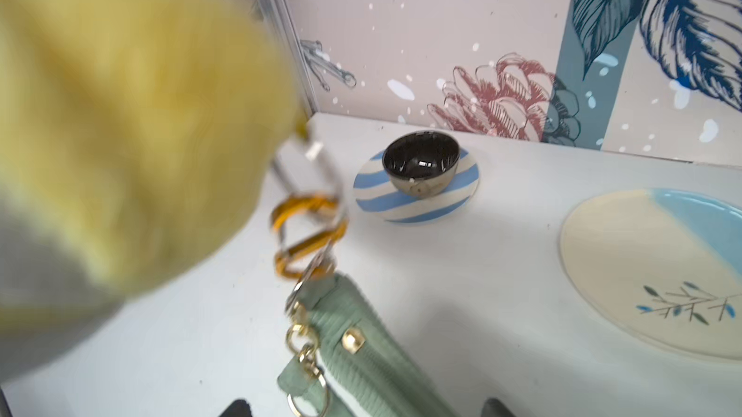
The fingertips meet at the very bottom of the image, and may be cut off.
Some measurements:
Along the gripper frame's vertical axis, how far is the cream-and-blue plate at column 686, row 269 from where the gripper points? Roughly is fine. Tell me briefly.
Move the gripper 3 in down.
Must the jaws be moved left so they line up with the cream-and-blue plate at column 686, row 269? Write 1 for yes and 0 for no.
0
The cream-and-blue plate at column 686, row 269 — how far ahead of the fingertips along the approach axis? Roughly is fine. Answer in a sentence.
The fingertips would draw even with the cream-and-blue plate at column 686, row 269 after a forward move of 9 in.
